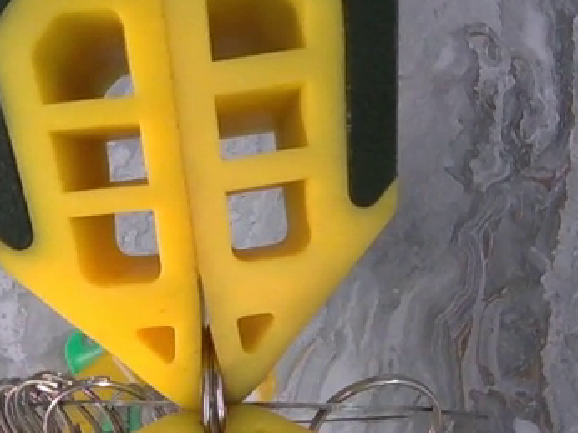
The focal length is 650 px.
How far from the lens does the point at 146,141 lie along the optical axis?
0.076 m

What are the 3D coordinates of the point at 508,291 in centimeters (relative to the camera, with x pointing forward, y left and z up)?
(33.5, -10.6, -3.6)

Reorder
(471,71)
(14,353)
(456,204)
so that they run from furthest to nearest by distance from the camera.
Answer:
(471,71) > (456,204) > (14,353)

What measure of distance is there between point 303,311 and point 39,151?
4.0 cm

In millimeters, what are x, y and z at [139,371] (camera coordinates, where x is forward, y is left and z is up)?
(87, 20, -21)

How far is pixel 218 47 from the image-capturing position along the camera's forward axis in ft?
0.266

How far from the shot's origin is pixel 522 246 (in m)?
0.345

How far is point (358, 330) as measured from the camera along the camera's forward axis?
307 millimetres

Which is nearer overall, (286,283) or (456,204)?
(286,283)

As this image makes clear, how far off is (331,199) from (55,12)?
4.0 cm

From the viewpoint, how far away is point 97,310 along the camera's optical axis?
0.271 feet

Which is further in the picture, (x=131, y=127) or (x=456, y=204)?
(x=456, y=204)

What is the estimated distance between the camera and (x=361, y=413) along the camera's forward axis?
0.968 ft

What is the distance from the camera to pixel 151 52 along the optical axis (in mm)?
72

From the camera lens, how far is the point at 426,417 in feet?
0.997

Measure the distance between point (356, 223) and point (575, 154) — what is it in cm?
32.6

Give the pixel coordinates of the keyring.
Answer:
(211, 393)
